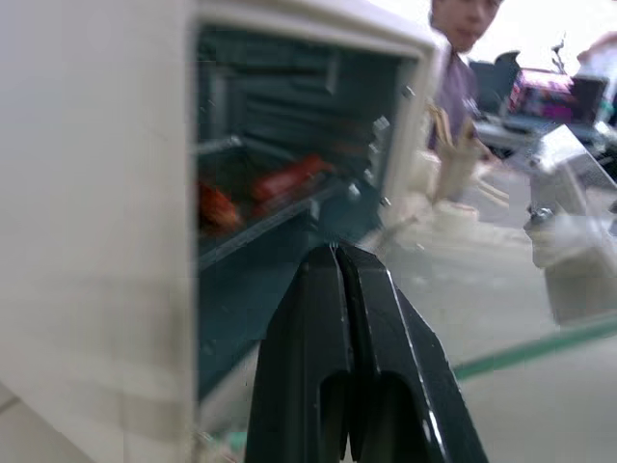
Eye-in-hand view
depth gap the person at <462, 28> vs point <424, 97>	0.549 meters
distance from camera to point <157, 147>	0.102 meters
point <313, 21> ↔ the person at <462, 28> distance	0.922 meters
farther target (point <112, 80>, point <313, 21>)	point <313, 21>
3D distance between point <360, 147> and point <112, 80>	0.323 meters
